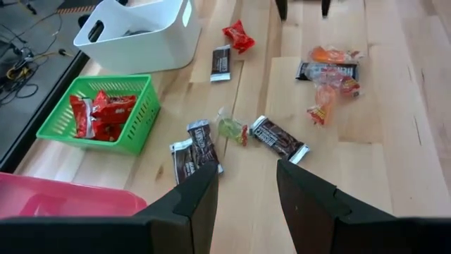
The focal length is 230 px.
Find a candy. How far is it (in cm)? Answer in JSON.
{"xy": [277, 138], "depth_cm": 27.1}
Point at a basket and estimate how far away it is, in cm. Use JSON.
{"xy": [106, 112], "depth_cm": 30.4}
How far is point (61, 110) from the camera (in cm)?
34.5
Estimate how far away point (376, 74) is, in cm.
28.9
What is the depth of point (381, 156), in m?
0.236
